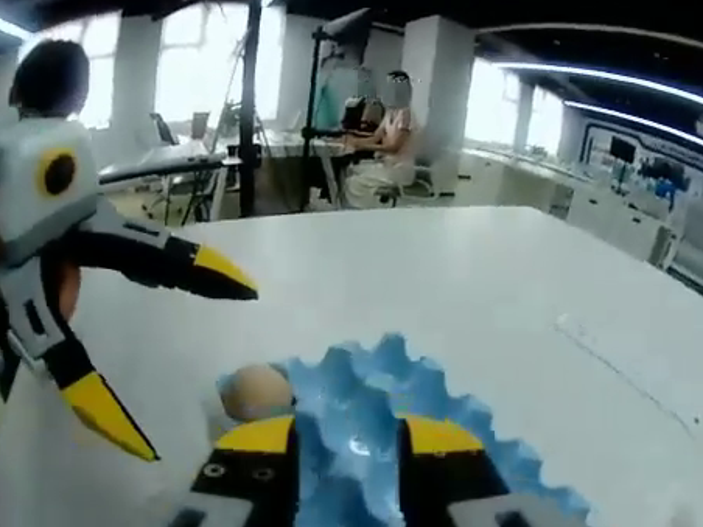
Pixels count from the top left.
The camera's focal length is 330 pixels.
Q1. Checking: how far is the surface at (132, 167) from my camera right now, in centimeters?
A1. Around 49.6 cm.

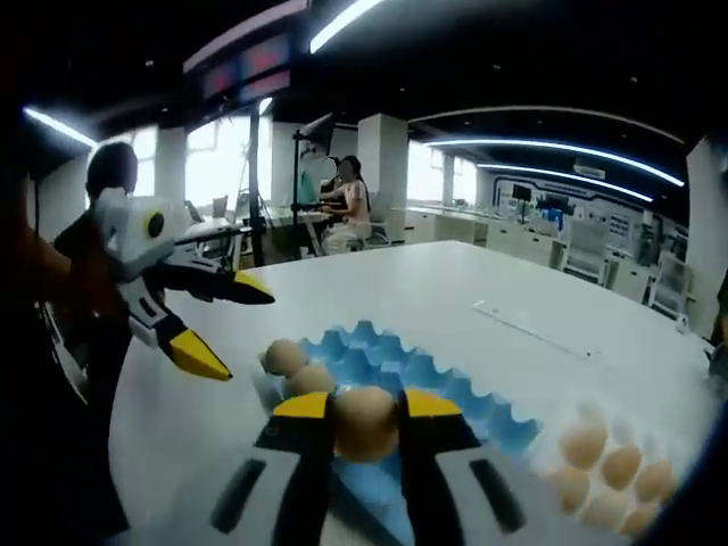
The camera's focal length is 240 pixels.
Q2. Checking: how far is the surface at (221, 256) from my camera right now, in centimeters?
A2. Around 178.9 cm.

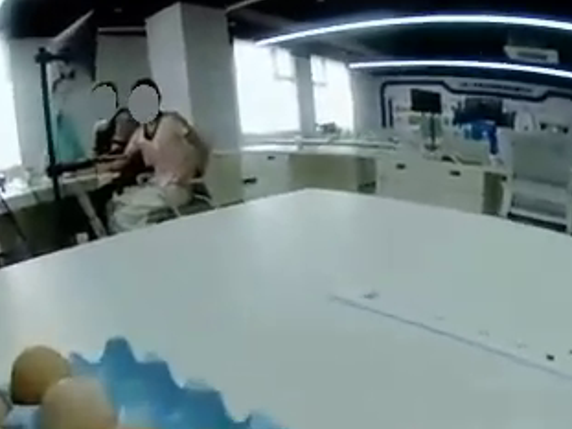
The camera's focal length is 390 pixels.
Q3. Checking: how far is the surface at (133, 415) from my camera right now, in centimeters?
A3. Around 16.0 cm.

